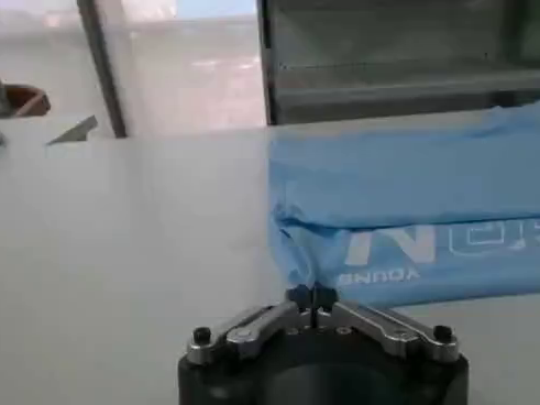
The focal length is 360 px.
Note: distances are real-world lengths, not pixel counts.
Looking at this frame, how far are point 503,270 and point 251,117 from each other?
1.547m

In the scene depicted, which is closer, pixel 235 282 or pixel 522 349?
pixel 522 349

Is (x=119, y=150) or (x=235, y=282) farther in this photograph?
(x=119, y=150)

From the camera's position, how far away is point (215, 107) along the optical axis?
1.658 metres

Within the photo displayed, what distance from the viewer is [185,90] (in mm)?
1631

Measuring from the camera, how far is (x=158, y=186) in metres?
0.356

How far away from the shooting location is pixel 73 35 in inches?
60.77

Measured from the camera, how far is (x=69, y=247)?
0.919 ft

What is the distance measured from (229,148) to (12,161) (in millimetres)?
261

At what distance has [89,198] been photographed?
13.59 inches

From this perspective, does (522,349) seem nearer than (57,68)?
Yes

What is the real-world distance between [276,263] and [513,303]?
0.140m

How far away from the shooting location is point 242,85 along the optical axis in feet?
5.272

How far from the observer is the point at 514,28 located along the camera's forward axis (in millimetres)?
1303

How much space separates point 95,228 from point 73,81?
1.617m

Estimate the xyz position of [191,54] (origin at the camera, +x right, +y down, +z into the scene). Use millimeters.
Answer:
(-327, -622, 1551)

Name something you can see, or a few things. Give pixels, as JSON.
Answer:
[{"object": "T-shirt", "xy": [453, 187]}]

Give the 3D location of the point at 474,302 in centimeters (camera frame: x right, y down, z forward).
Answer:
(11.4, 5.6, 19.5)
